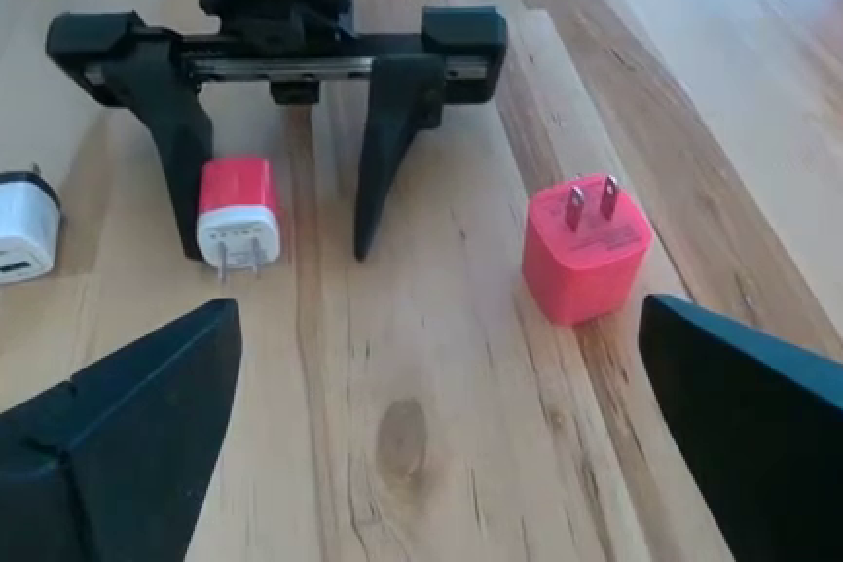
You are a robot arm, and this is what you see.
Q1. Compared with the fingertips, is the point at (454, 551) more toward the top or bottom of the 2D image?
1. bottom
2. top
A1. 1

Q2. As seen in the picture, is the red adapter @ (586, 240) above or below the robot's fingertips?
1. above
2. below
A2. 1

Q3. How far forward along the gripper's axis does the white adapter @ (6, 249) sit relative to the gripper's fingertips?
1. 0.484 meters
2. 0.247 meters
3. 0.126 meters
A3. 3

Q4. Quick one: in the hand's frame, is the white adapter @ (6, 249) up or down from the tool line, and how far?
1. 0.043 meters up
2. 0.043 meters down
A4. 2

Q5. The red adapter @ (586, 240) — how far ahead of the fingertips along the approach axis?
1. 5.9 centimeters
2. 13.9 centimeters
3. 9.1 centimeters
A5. 3

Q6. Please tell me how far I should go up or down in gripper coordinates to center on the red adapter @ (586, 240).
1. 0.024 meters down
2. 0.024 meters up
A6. 1

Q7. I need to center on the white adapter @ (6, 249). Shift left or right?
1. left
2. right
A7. 1

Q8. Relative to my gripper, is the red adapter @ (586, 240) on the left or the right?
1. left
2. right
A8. 2

